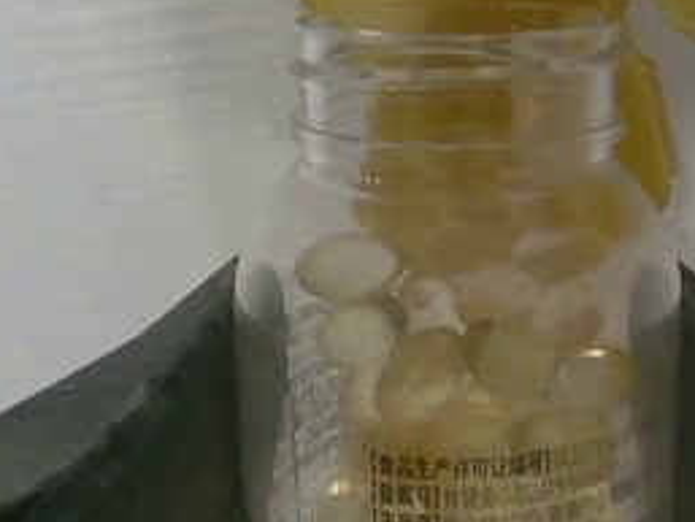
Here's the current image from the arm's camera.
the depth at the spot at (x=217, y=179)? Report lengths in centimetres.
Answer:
17.9 cm
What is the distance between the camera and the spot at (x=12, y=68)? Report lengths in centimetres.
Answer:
16.7 cm
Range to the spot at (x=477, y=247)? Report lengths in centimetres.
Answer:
10.7 cm
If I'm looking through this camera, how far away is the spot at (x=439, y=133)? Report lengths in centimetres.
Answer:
10.6 cm
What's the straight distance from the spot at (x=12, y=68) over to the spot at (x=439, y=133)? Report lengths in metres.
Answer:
0.087 m
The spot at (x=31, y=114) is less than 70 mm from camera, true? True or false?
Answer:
false
